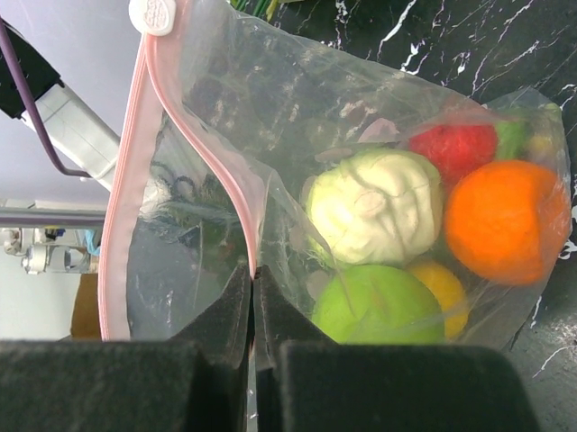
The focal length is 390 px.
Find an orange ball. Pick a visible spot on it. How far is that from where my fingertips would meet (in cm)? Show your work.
Where the fingertips would meet: pixel (254, 270), depth ≈ 14.9 cm
Orange ball: pixel (506, 220), depth ≈ 24.3 cm
Ahead = object depth - fingertip depth = 24.3 - 14.9 = 9.4 cm
Right of the fingertips ≈ 15.7 cm
Down from the fingertips ≈ -1.8 cm
Total distance = √(ahead² + right² + down²) = √(9.4² + 15.7² + (-1.8)²) = 18.4 cm
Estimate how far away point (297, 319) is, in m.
0.090
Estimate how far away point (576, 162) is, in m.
0.291
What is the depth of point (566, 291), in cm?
29.2
